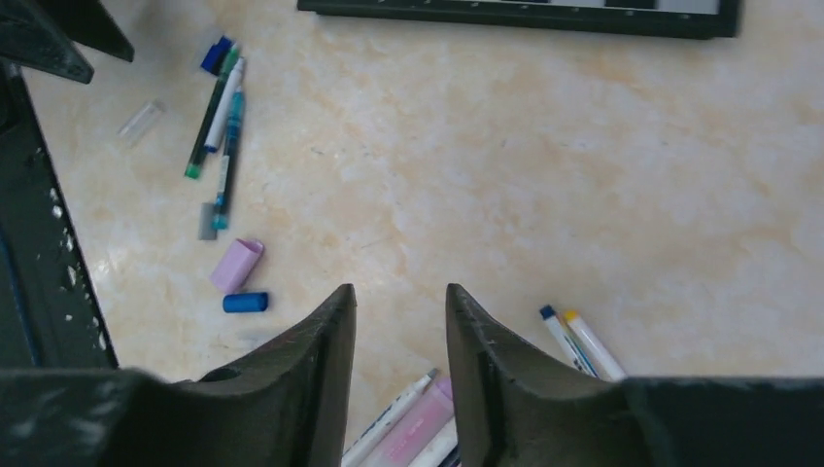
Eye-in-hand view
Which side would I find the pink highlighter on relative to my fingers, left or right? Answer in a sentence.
The lateral correction needed for the pink highlighter is to the right.
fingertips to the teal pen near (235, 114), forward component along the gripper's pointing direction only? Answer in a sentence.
Only counting the approach direction, the teal pen near (235, 114) is forward of the fingertip plane by 22.0 cm.
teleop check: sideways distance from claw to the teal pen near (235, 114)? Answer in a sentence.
The side offset from the fingertips to the teal pen near (235, 114) works out to 14.1 cm left.
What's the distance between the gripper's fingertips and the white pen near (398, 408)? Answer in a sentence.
The Euclidean distance from the gripper fingertips to the white pen near (398, 408) is 17.6 cm.
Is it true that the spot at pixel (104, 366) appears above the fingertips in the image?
No.
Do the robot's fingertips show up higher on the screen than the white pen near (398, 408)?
Yes.
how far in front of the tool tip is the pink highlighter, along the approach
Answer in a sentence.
Depth-wise, along the approach, the pink highlighter lies in front of the fingers by 1.2 cm.
